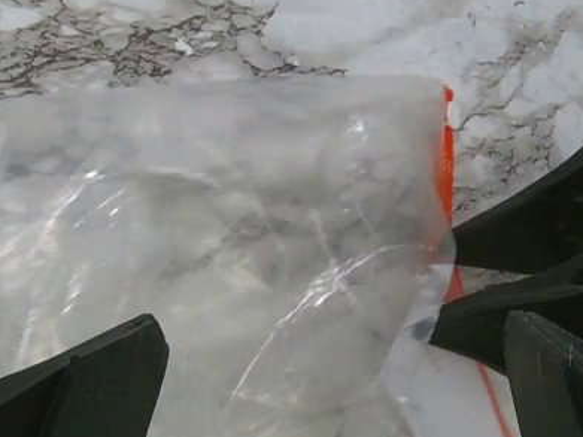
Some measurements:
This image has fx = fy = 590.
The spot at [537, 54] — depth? roughly 14.8 in
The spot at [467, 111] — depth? roughly 13.5 in
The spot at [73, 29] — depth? roughly 10.7 in
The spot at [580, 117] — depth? roughly 14.9 in
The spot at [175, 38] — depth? roughly 11.3 in
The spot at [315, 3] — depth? roughly 12.7 in
